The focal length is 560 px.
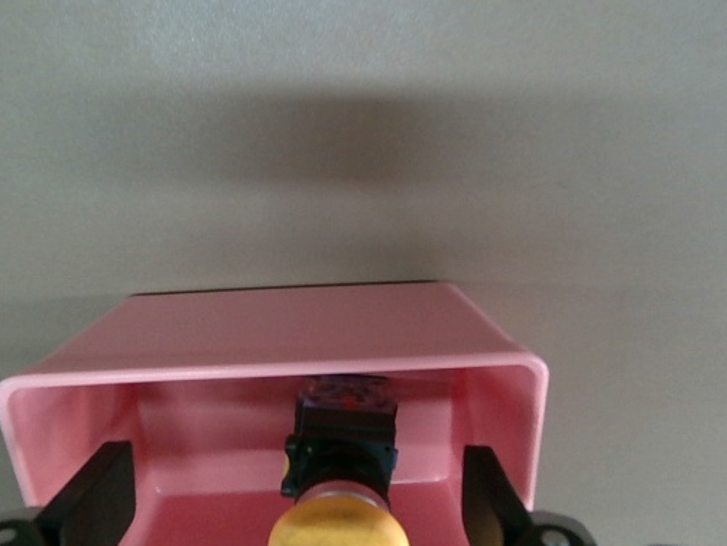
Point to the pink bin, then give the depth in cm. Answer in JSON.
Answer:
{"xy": [307, 334], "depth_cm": 16.4}

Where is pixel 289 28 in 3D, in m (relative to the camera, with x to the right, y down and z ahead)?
(-0.024, -0.079, 0.177)

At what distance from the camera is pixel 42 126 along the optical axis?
18.2cm

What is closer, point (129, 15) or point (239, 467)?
point (129, 15)

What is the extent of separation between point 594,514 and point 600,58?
19.6 centimetres

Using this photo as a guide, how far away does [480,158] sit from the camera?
0.197m

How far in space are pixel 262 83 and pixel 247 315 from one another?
0.077 meters

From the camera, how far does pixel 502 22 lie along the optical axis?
182mm

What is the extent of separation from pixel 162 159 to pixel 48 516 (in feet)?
0.384

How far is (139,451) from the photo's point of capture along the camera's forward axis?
0.219 metres

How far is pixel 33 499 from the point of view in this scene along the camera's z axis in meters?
0.151

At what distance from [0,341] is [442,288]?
169mm

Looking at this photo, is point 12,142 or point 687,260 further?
point 687,260

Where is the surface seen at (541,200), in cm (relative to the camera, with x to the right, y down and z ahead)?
(6.4, -2.7, 20.4)

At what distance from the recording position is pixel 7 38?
17.1 centimetres

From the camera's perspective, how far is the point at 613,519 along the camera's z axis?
0.260 m

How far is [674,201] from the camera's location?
208 millimetres

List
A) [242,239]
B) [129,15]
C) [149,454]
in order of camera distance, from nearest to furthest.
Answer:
[129,15], [242,239], [149,454]
